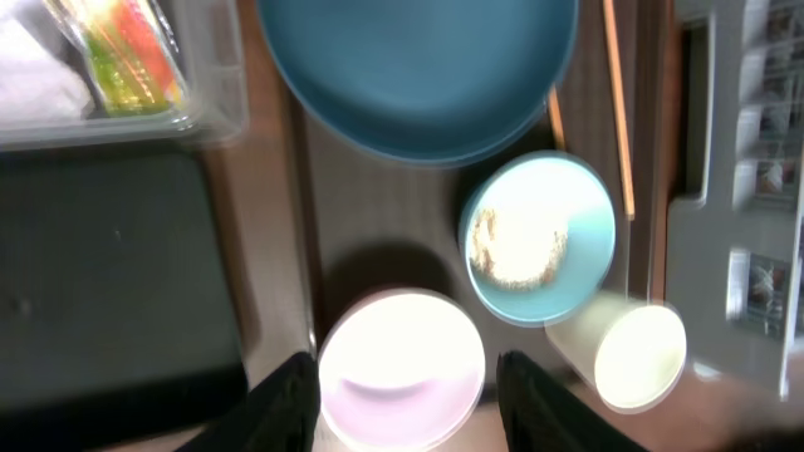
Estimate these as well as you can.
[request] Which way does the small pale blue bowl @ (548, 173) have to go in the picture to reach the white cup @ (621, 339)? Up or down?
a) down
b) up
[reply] a
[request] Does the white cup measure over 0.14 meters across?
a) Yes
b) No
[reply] b
